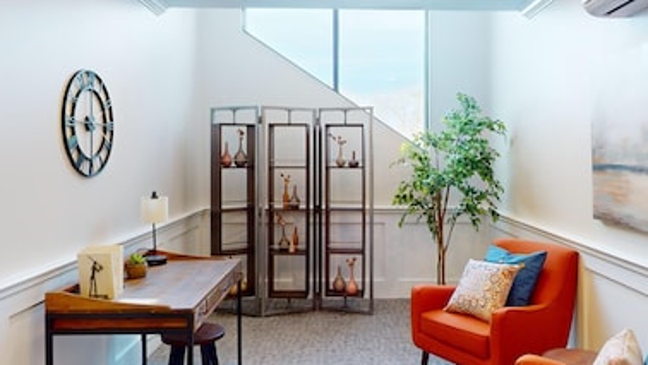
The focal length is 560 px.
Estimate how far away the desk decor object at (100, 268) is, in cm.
252.1
